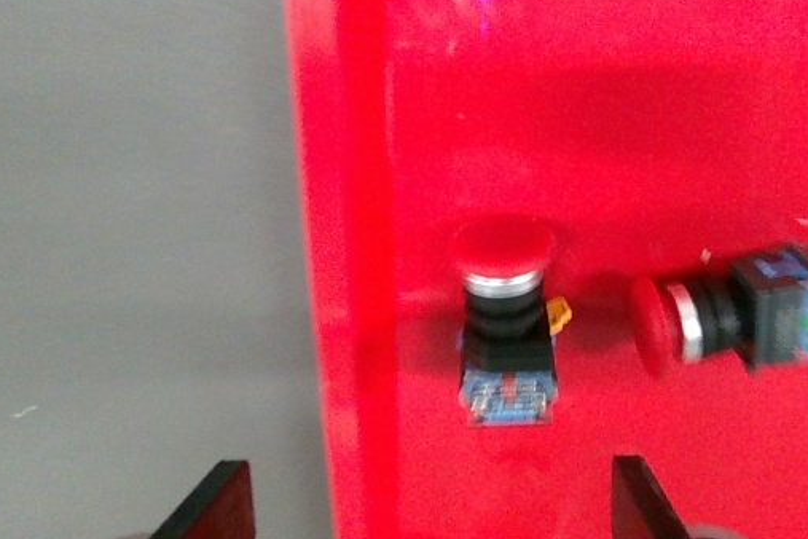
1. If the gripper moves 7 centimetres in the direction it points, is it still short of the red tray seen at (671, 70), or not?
No.
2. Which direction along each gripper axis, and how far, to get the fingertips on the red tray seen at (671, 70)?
7.7 centimetres to the right, then 12.3 centimetres up, then 5.4 centimetres forward.
